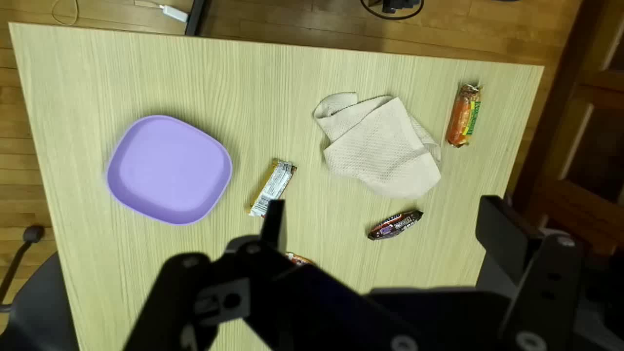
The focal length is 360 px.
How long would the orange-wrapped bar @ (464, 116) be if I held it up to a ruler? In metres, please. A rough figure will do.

Around 0.12 m

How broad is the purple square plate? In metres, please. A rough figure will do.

Around 0.19 m

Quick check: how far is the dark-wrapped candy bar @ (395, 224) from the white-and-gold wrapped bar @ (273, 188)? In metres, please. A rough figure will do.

Around 0.28 m

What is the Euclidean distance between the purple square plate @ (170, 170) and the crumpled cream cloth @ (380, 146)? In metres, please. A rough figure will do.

Around 0.39 m

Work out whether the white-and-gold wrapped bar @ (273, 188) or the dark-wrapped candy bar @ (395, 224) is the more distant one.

The dark-wrapped candy bar

